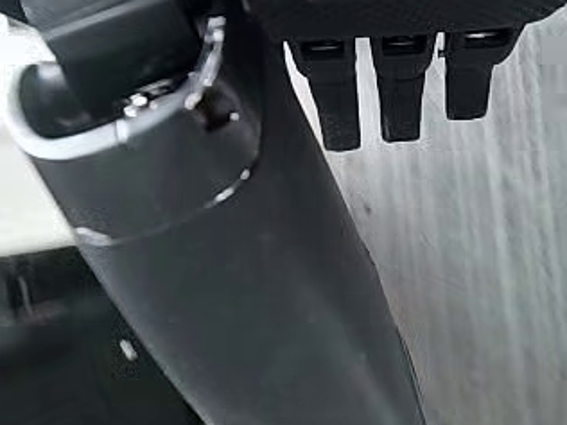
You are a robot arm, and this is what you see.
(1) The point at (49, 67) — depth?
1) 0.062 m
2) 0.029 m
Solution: 1
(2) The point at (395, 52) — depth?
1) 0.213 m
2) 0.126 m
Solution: 2
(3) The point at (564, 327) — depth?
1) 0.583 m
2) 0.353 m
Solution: 1
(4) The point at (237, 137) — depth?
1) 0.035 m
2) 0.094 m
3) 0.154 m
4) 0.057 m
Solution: 4
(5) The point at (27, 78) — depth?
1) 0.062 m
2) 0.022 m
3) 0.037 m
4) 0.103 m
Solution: 1
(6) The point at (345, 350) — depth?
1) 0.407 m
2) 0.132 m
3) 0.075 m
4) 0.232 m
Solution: 3
